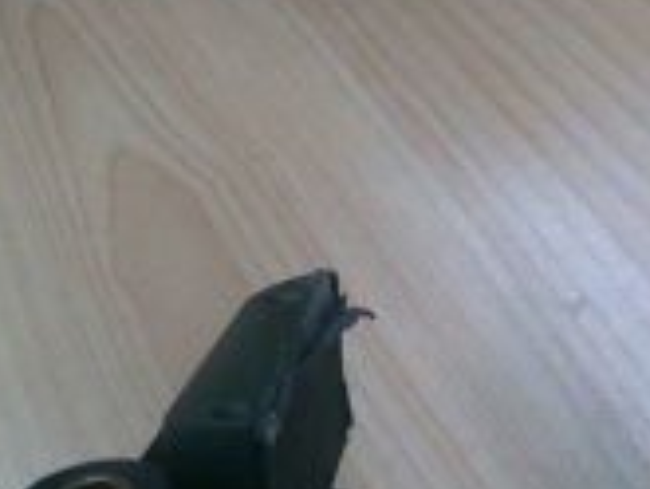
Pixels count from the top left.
(1) Please verify whether the lens is less than 0.09 meters from the spot at pixel (297, 120). True or false?
Solution: false
(2) What's the z-distance of the spot at pixel (5, 76) from the camera (m)?
Solution: about 0.229 meters
(3) Estimate how far from the lens the spot at pixel (486, 84) is. Report lengths in m.
Solution: about 0.187 meters
(4) What depth would a depth sensor at the camera report for the spot at pixel (470, 120) (m)?
Solution: about 0.183 meters
(5) How far is the spot at pixel (553, 132) from me, looking through this camera (m)?
Solution: about 0.176 meters
(6) Quick one: depth of the spot at pixel (254, 285) (m)?
Solution: about 0.178 meters
(7) distance camera the spot at pixel (61, 392)
Report lengths in m.
Solution: about 0.179 meters
